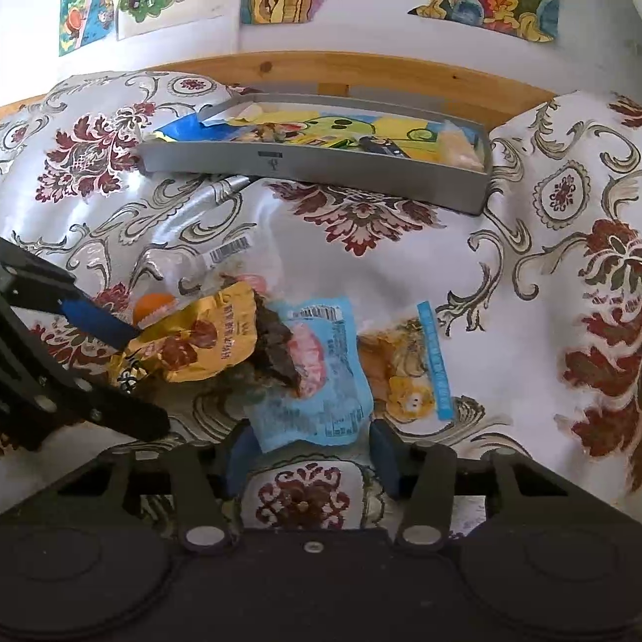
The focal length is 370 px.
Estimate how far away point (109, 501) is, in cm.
6.1
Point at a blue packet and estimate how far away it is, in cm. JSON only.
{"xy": [333, 404], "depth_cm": 15.0}
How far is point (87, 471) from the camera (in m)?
0.072
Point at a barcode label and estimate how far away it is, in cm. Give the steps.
Position in the image: (330, 313)
Edge pixels: (292, 310), (342, 314)
Span in pixels = sqrt((342 - 292)^2 + (314 - 310)^2) = 50 px
Actual span ≈ 2.7 cm
Depth = focal length * actual span / span in pixels = 370 * 2.7 / 50 = 20.0 cm
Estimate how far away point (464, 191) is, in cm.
25.6
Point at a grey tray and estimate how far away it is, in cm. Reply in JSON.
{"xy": [446, 185], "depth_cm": 25.9}
